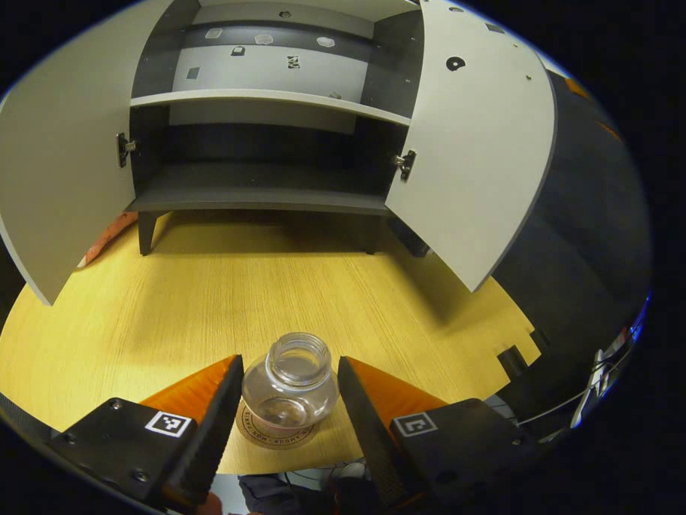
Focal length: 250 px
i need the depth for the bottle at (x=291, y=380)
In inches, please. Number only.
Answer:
4.1
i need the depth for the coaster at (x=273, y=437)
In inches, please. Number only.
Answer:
6.3
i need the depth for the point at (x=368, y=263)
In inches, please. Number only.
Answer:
17.6
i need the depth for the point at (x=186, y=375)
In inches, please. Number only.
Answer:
7.7
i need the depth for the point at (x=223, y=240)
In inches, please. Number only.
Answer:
15.7
